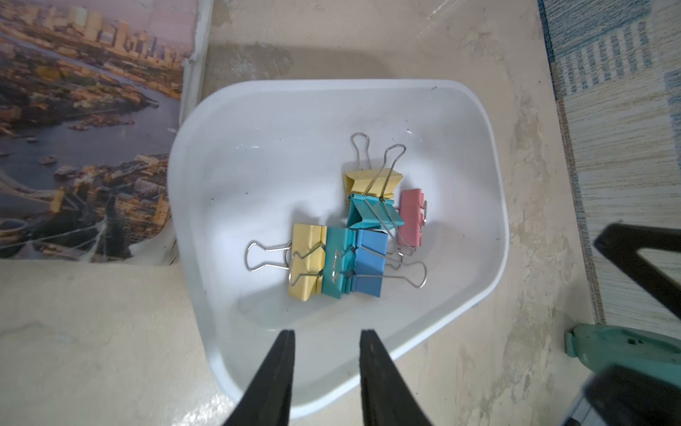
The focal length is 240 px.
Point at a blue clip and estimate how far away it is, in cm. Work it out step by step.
Location: (372, 213)
Endpoints: (375, 228), (378, 198)
Span in the image = sqrt((378 - 375)^2 + (228 - 198)^2) = 30 px
Physical span ≈ 2.7 cm
Distance = focal length * physical span / span in the image = 240 * 2.7 / 30 = 21.6 cm
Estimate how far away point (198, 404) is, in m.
0.156
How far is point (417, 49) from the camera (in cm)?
26.0
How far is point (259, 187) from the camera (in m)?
0.176
